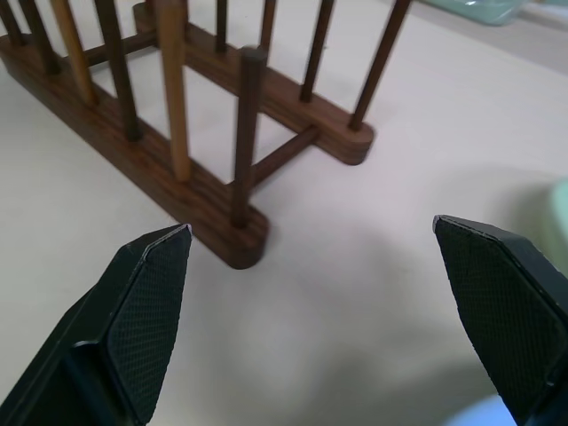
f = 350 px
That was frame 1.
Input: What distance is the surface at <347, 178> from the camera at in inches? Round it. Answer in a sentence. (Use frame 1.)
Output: Its depth is about 8 in.
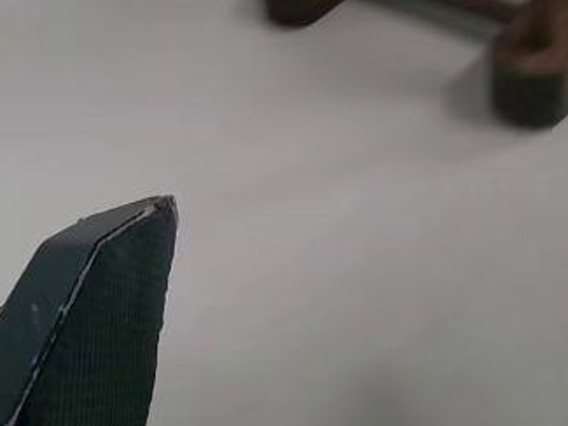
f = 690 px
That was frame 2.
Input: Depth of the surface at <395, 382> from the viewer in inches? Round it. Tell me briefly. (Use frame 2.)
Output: Looks like 5 in.
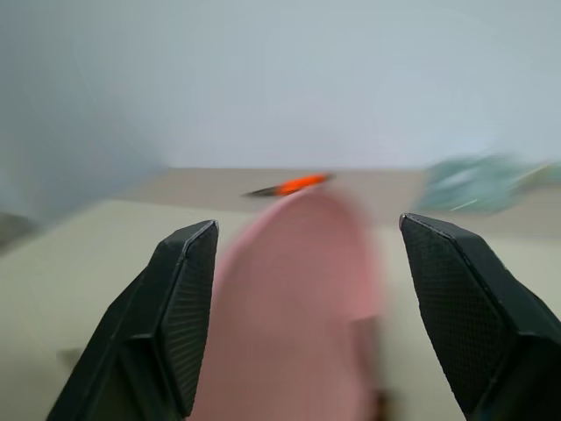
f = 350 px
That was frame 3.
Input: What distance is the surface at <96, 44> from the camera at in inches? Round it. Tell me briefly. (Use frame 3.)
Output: 33 in.
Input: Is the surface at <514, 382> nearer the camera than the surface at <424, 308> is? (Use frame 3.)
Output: yes
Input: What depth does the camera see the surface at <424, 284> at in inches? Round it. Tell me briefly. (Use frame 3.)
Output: Roughly 3 in.
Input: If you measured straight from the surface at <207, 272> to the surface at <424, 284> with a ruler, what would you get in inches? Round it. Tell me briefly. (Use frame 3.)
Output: Close to 2 in.
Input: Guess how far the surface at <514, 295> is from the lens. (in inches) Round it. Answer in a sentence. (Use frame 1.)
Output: I'd say 3 in.
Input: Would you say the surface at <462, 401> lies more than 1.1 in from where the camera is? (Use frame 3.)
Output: yes
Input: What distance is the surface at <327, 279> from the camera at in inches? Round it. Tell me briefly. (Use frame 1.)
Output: Approximately 6 in.
